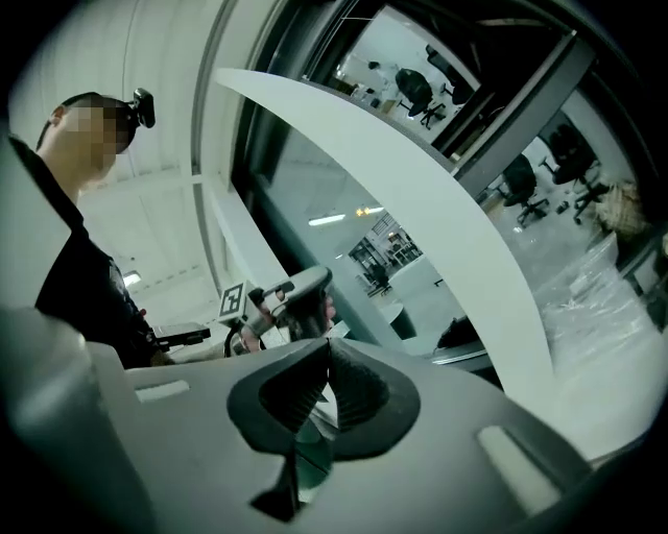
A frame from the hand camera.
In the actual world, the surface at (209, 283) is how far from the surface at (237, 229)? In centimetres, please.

About 264 centimetres

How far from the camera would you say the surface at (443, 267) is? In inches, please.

About 7 inches

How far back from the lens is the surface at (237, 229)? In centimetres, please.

About 94 centimetres

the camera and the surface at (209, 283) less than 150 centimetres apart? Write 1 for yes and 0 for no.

0

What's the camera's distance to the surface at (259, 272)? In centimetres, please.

About 86 centimetres

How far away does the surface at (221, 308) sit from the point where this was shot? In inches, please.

About 9 inches

